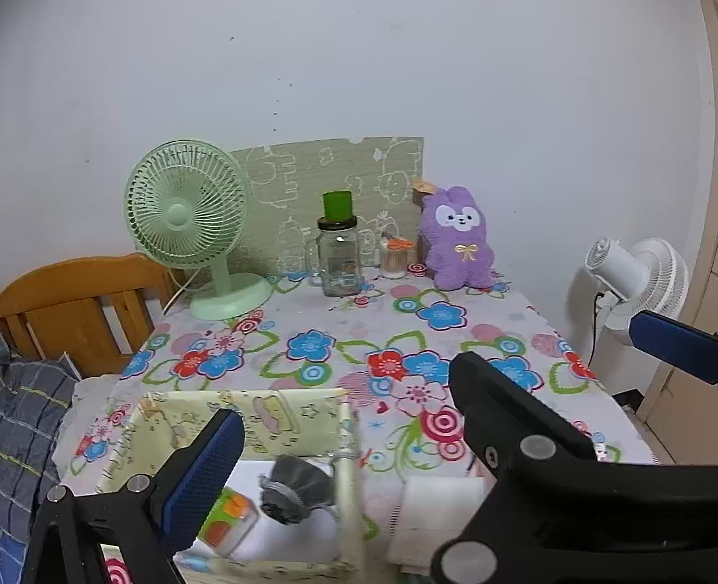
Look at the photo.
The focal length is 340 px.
Between the surface at column 405, row 26 and the surface at column 528, row 169, which is at greater depth?
Answer: the surface at column 528, row 169
How far back from the lens is the surface at column 511, row 65? Give it in mm. Roughly is fine. Spell it out.
Answer: five hundred seventy-one millimetres
Need depth of the surface at column 387, row 522 from the camera. Give it in mm. Roughly is fine. Spell it out.
Answer: two hundred forty-three millimetres
Camera distance of the surface at column 418, row 219? Give it in mm. Roughly is fine. Spell it out.
Answer: seven hundred twenty-nine millimetres
If you measured straight from the surface at column 285, row 299 to the surface at column 508, row 142 with a ruler, what would you get? Give it in mm. Roughly is fine. Spell it out.
Answer: five hundred ninety-one millimetres
Give the 3D distance separating the surface at column 418, row 219 and the surface at column 387, row 522. Give it in mm. Roughly is fine. Spell it out.
Answer: six hundred fourteen millimetres
